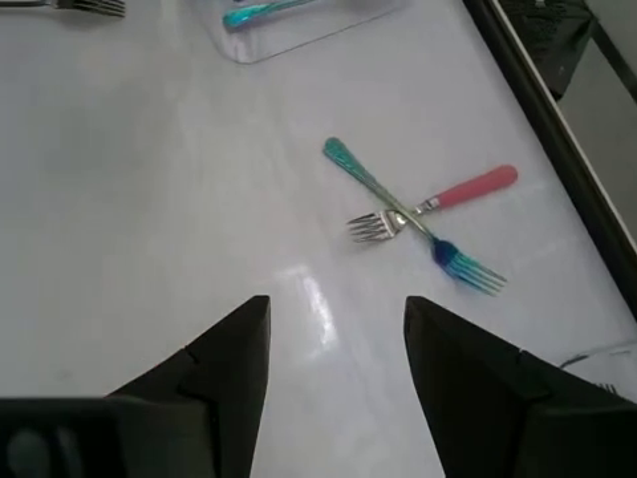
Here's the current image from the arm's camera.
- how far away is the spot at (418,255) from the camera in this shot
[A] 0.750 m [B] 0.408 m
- [B] 0.408 m
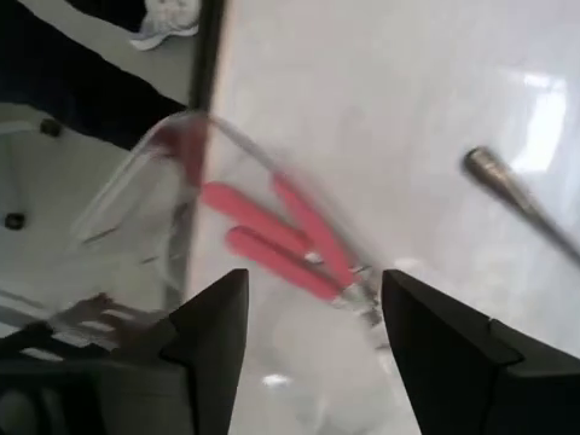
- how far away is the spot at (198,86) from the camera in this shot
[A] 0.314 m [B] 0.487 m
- [A] 0.314 m
